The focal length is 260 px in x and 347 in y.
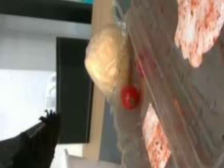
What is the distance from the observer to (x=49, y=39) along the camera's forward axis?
956 mm

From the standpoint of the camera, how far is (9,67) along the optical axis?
812 millimetres

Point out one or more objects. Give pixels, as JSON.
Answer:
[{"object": "box", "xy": [210, 63]}]

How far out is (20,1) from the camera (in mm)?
861

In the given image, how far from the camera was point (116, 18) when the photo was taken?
442 millimetres

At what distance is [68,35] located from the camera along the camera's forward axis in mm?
1001

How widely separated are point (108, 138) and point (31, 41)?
0.514 metres

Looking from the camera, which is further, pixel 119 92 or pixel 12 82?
pixel 12 82

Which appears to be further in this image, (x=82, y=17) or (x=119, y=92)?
(x=82, y=17)

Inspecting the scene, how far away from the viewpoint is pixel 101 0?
611 mm

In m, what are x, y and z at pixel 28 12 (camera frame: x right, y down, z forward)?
(-0.258, -0.167, 0.878)

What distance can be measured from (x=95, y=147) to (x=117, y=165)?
316mm

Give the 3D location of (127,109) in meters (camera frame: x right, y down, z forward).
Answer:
(0.021, 0.024, 0.337)

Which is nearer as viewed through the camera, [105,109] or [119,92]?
[119,92]

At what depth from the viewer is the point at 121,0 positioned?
16.85 inches

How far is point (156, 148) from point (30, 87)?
2.098ft

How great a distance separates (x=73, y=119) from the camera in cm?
73.8

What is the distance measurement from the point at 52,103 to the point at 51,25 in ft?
0.879
